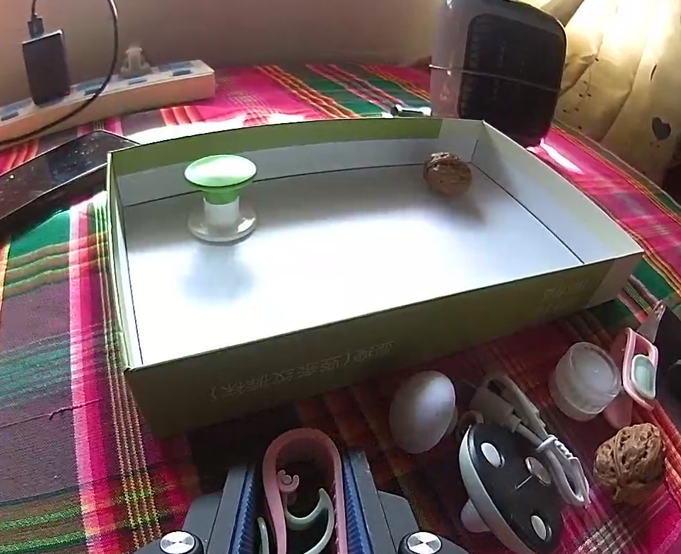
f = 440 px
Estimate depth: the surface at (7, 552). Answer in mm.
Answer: 82
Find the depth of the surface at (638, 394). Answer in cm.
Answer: 13.5
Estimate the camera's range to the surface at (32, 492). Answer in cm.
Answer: 10.0
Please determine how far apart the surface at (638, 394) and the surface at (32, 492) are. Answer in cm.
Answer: 21.7
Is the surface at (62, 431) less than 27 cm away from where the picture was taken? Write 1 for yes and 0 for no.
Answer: 1
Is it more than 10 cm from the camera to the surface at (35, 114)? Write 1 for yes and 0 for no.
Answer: 1
